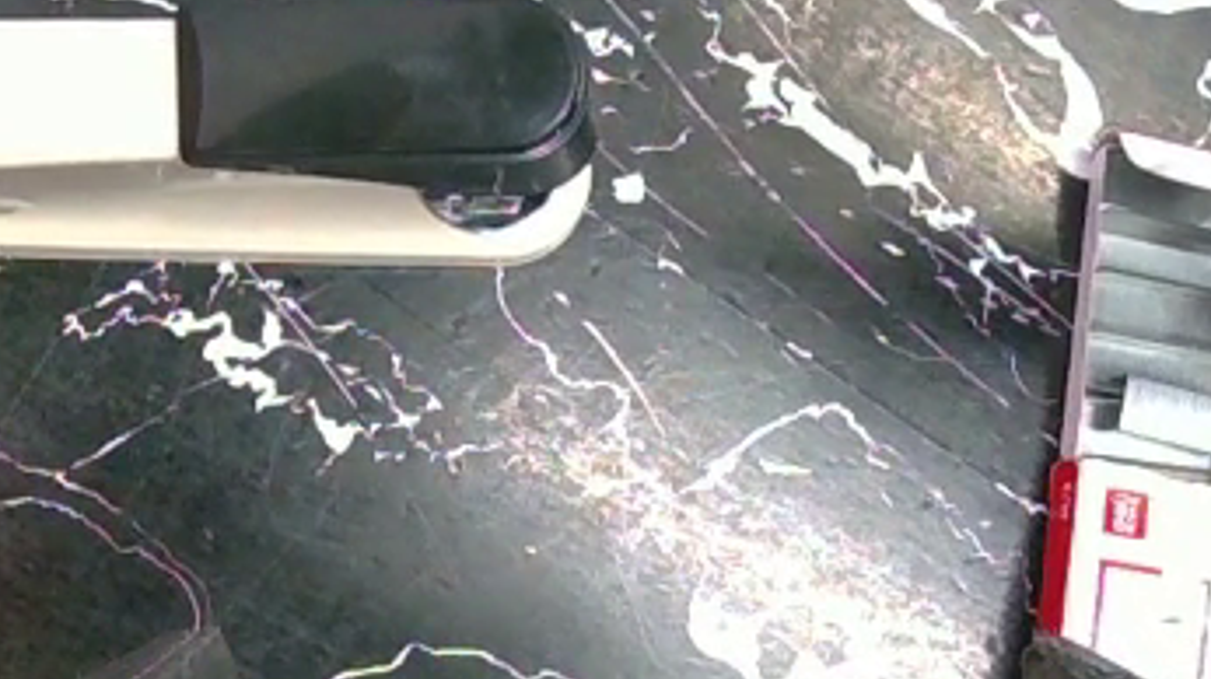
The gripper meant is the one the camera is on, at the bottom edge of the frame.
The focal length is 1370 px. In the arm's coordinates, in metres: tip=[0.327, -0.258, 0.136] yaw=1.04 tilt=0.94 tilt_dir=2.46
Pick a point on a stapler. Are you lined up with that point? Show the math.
Stapler: at (355, 131)
Going straight down, the gripper lands at: (500, 628)
Error right in the picture ≈ -0.030 m
Error up in the picture ≈ 0.079 m
Picture right, in the arm's axes = (cos(yaw), sin(yaw)) = (cos(1.04), sin(1.04)) = (0.506, 0.862)
Picture up, in the arm's axes = (-sin(yaw), cos(yaw)) = (-0.862, 0.506)
Move = error right × picture right + error up × picture up = -0.030 × (0.506, 0.862) + 0.079 × (-0.862, 0.506) = (-0.083, 0.014) m
Goal = tip + move = (0.327, -0.258) + (-0.083, 0.014) = (0.244, -0.244) m
Distance to move = √((-0.083)² + 0.014²) = 0.084 m
Lined up (within 0.02 m)? 0.084 ≥ 0.02, so no
